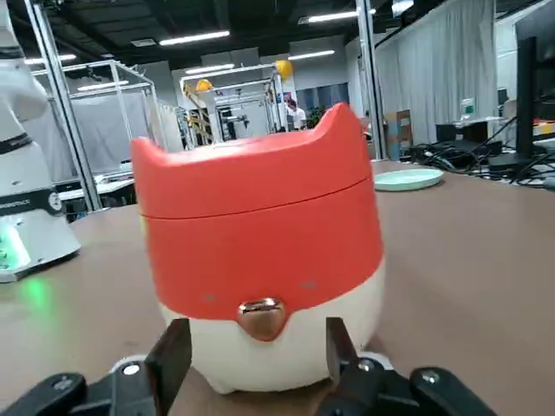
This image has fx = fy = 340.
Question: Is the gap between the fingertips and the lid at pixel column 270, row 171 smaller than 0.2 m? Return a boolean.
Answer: True

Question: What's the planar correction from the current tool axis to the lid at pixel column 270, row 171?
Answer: Right: 0.005 m, up: 0.072 m

